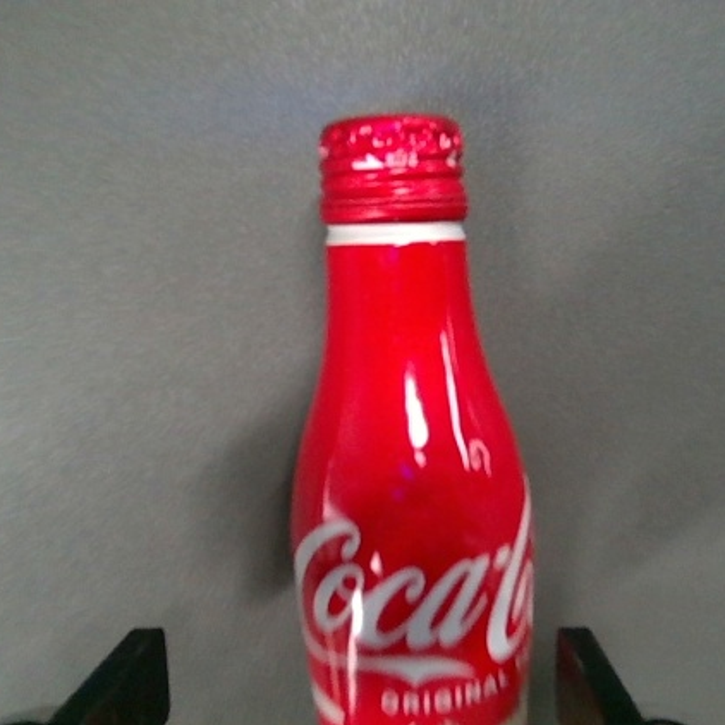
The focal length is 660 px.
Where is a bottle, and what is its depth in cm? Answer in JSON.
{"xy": [413, 528], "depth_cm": 12.7}
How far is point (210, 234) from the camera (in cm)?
15.3
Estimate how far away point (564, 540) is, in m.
0.179
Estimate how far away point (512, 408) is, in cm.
16.9
